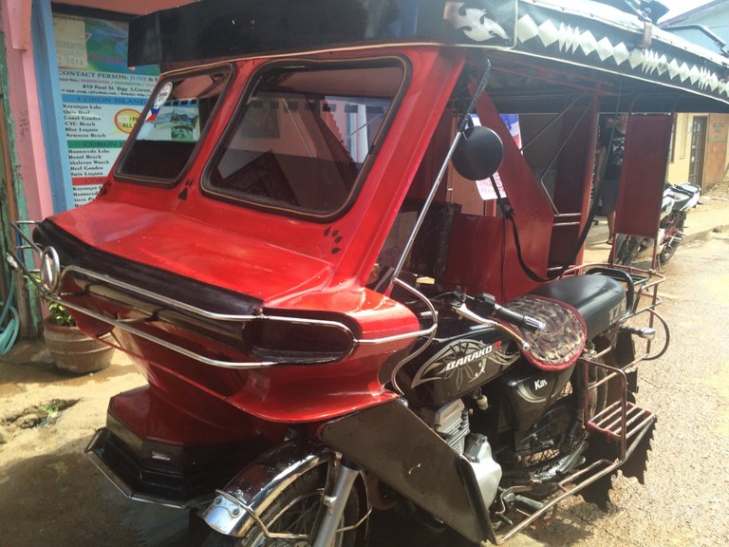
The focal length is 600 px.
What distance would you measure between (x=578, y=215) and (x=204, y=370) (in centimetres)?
298

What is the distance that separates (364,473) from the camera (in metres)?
2.20

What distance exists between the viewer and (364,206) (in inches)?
77.7

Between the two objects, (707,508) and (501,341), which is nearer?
(501,341)

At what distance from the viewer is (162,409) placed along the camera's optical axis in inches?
98.7

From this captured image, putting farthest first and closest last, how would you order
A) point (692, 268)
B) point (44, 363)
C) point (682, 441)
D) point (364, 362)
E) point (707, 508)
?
point (692, 268), point (44, 363), point (682, 441), point (707, 508), point (364, 362)

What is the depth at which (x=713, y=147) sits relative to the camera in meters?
17.5

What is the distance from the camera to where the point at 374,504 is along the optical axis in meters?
2.45

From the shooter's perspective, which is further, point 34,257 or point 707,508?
point 34,257

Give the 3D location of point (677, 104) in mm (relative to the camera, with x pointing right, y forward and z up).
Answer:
(2116, 4027, 1140)

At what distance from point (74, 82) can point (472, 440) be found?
438 cm

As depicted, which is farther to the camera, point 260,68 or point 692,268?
point 692,268

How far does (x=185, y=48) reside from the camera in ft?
8.94

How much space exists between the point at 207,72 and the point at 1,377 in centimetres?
311

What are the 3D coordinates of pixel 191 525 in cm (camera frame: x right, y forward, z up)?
(-87, 298, -126)

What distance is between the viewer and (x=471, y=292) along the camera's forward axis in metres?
3.46

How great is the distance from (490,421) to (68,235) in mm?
2006

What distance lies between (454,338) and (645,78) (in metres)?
1.60

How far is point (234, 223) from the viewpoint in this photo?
2.27 m

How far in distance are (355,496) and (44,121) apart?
13.5 ft

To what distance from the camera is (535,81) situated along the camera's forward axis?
373 centimetres

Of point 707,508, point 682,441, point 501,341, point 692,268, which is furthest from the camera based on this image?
point 692,268

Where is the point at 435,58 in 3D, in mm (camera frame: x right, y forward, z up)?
(238, 2004, 724)
